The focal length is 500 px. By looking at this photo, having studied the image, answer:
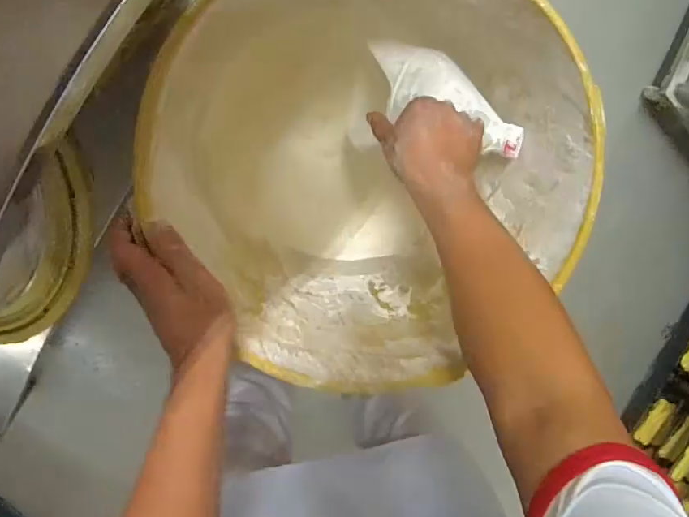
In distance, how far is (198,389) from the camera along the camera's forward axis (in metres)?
0.366

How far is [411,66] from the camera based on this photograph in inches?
21.75

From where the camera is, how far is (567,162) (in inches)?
19.90

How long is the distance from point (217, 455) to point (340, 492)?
245 millimetres

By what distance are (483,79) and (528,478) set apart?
0.498 metres

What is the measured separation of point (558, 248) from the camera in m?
0.506

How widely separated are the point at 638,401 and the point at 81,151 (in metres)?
1.563

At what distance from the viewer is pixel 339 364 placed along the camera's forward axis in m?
0.517

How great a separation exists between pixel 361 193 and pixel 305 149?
0.413ft

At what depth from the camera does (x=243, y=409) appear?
0.794 m

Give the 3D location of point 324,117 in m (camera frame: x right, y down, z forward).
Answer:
(-0.030, -0.228, 0.789)

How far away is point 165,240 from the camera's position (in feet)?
1.294

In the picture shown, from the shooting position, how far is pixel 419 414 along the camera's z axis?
722 millimetres

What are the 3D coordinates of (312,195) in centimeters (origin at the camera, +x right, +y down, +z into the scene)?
(-5.3, -10.3, 81.9)

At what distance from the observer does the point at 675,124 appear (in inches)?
38.86

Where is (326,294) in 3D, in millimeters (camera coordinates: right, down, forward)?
(-25, 49, 689)

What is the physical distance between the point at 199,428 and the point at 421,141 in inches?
13.36
